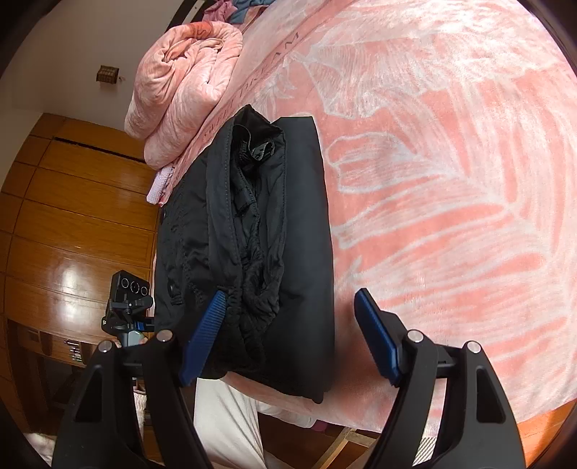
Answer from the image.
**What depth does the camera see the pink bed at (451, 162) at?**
9.7 cm

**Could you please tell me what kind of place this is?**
A bedroom.

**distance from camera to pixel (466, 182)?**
8.9 cm

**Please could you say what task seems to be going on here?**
Grippers seem to be handling or folding a dark garment.

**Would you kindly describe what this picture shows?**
A wide-angle view shows a dark garment lying on a bed with a pink patterned cover, with black gripper parts in the foreground and a wooden surface to the left.

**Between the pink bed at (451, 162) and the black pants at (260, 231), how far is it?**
12.8 cm

